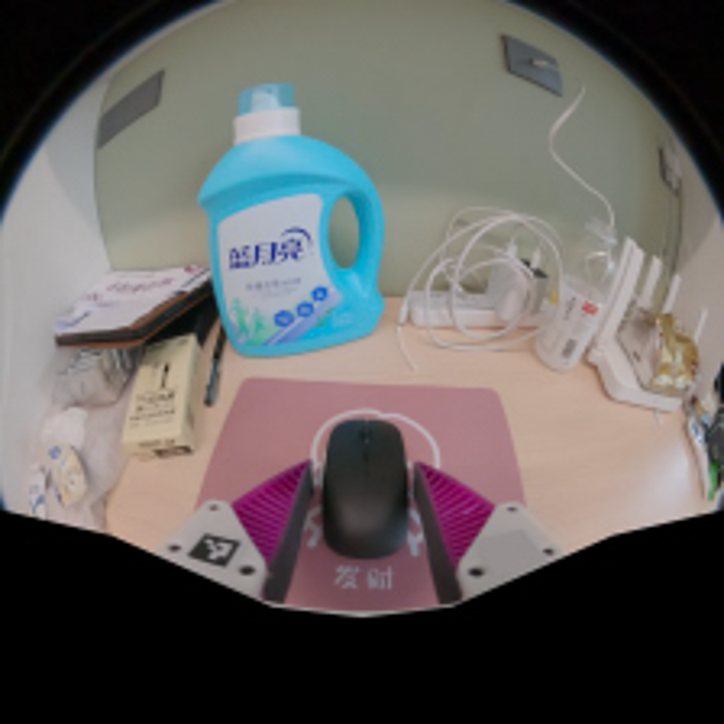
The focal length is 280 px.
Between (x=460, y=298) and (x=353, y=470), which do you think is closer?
(x=353, y=470)

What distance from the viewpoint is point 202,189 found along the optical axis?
0.182 meters

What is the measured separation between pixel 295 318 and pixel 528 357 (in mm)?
273

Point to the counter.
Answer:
(599, 454)

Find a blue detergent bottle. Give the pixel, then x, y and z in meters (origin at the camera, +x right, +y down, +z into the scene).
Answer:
[292,234], at (-0.059, -0.106, 0.216)

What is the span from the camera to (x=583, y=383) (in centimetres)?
27.1

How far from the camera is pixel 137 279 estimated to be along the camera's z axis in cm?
33.1

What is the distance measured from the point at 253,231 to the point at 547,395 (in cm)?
33.2

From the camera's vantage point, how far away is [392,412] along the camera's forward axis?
0.817 ft

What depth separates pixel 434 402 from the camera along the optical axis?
0.256m

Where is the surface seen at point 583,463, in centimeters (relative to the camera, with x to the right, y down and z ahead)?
(21.3, 9.9, 19.4)

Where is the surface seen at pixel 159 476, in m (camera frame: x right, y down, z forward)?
(-0.181, 0.104, 0.187)

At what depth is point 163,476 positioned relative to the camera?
0.188 m

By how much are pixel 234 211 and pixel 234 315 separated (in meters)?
0.103

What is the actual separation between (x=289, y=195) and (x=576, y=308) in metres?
0.293

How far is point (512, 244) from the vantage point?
0.285 metres

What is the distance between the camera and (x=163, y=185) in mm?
266

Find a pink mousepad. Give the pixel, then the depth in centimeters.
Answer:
(454, 425), 23.8 centimeters

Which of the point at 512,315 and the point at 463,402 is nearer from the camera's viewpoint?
the point at 463,402

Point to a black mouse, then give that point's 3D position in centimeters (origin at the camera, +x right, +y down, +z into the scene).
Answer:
(366, 486), at (0.3, 7.3, 15.3)
